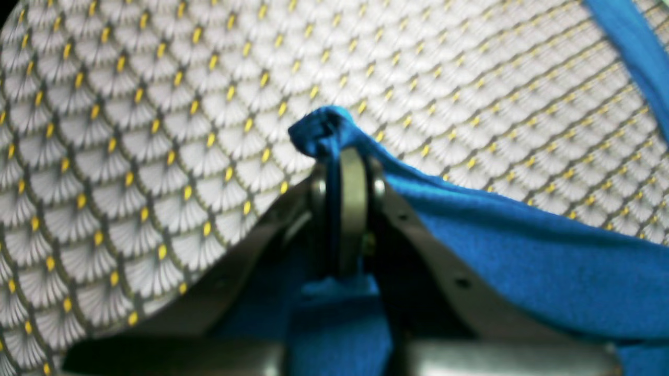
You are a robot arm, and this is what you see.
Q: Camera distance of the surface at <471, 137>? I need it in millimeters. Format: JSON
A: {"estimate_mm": 236}
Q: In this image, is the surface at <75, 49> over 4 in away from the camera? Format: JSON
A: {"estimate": true}
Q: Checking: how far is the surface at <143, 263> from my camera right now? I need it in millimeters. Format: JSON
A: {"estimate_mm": 172}
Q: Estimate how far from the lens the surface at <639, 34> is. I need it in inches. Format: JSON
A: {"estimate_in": 12.3}
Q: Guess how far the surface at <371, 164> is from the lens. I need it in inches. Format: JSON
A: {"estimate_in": 4.2}
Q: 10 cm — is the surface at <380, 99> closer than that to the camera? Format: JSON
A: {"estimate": false}
